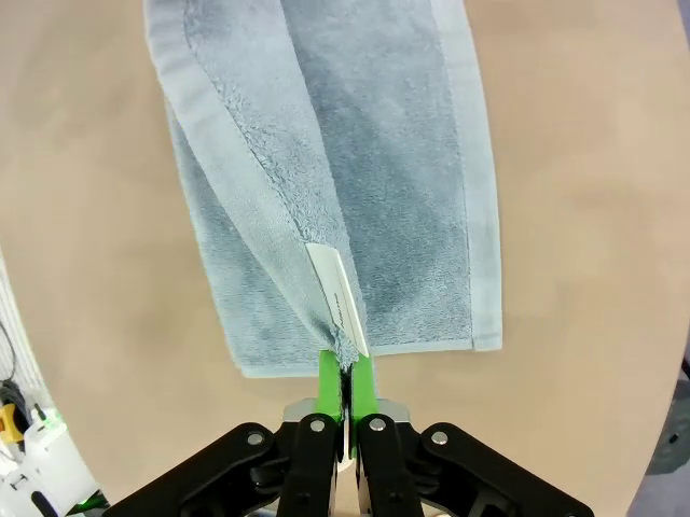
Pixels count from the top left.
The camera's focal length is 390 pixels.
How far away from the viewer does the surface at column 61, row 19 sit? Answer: Close to 21.2 centimetres.
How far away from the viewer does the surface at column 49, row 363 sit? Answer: Close to 31.5 centimetres.
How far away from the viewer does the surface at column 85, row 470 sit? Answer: Close to 47.8 centimetres.
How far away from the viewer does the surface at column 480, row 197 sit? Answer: Close to 20.1 centimetres.
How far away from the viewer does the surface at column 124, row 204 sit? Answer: Close to 24.4 centimetres.
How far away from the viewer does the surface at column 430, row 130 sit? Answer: Close to 19.6 centimetres.
